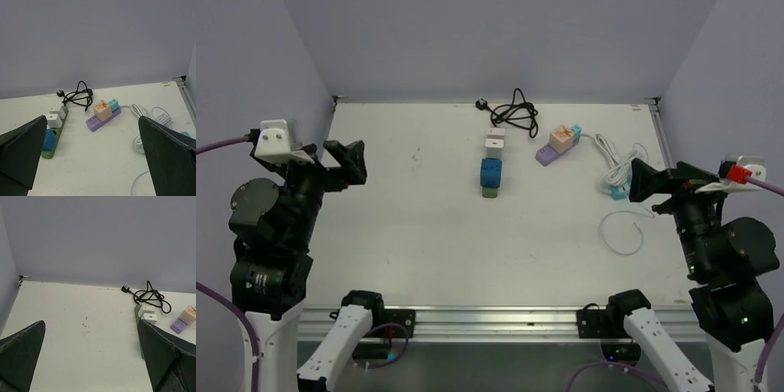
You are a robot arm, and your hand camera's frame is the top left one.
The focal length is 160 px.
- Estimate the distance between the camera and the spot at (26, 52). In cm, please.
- 76.8 centimetres
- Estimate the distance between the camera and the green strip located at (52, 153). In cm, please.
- 60.5 centimetres
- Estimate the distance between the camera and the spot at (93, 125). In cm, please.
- 64.6 centimetres
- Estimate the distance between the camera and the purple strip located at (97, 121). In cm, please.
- 65.3 centimetres
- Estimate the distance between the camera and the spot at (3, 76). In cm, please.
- 88.5 centimetres
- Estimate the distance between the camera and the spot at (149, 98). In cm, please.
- 72.9 centimetres
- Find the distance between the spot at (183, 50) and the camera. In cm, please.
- 70.9 centimetres
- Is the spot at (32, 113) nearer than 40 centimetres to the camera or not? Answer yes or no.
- no
